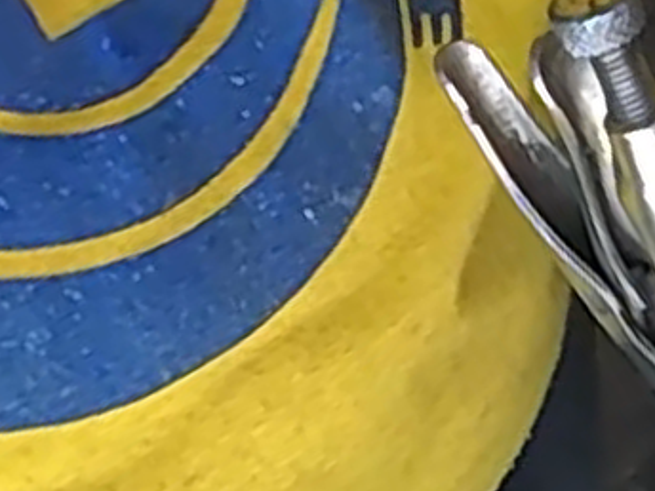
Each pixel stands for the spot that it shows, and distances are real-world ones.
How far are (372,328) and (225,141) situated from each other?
4.5 cm

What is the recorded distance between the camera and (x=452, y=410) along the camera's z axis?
280 millimetres

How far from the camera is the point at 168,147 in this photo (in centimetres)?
22.2

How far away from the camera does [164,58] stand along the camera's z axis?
220 mm

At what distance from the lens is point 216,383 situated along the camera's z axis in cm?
23.6

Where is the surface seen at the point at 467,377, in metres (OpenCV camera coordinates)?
(0.031, 0.029, 0.278)

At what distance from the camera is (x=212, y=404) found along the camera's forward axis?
0.775ft

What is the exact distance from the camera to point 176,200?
223 millimetres

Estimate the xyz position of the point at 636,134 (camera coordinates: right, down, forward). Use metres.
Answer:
(0.045, -0.017, 0.184)

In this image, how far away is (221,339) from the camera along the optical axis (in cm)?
23.2

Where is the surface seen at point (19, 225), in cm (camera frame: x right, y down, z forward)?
(-4.8, -0.3, 21.7)

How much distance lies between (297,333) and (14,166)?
57 mm

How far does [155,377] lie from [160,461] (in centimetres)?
1.7

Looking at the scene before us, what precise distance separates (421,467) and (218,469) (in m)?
0.06

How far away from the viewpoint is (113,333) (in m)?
0.23

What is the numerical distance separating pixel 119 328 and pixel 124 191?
0.02m

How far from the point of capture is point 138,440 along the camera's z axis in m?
0.24
